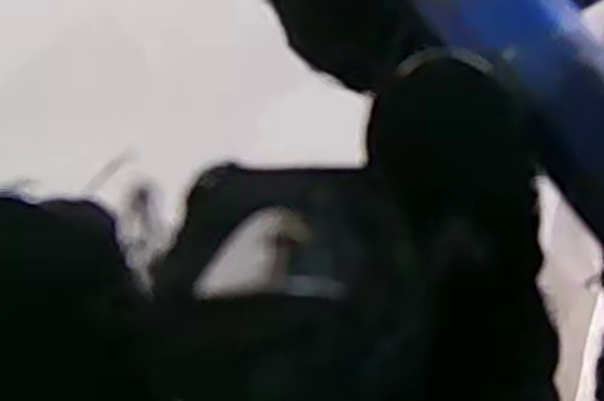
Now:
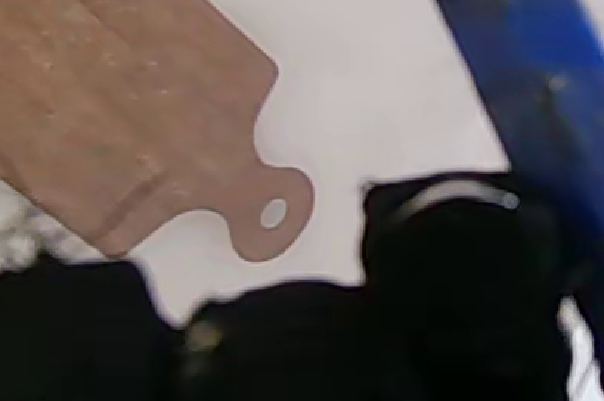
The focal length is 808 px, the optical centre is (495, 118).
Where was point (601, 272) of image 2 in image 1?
on the gripper
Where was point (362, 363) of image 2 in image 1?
on the gripper
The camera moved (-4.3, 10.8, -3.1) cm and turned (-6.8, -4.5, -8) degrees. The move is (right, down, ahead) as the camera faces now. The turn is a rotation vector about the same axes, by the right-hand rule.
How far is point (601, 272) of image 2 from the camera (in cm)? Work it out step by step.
Match in image 1: it moves with the camera, so can't triangulate
Depth by eye ≈ 8.9 cm
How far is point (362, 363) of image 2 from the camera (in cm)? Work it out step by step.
Match in image 1: it moves with the camera, so can't triangulate
Depth by eye ≈ 8.1 cm
